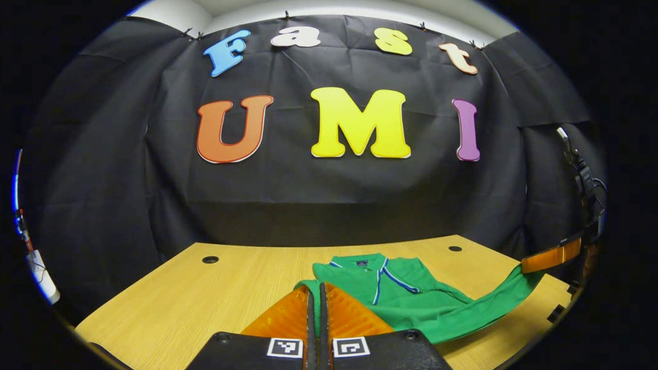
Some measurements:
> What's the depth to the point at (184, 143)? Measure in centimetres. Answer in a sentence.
The point at (184, 143) appears at a camera distance of 59.9 centimetres.
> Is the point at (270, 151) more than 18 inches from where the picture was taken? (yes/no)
yes
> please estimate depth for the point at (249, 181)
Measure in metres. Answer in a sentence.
From where the picture was taken, the point at (249, 181) is about 0.633 metres away.
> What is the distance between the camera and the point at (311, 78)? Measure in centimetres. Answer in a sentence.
The point at (311, 78) has a depth from the camera of 67.2 centimetres.
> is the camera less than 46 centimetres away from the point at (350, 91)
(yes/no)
no
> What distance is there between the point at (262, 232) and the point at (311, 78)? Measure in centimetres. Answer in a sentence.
The estimated distance from the point at (311, 78) to the point at (262, 232) is 68.3 centimetres.
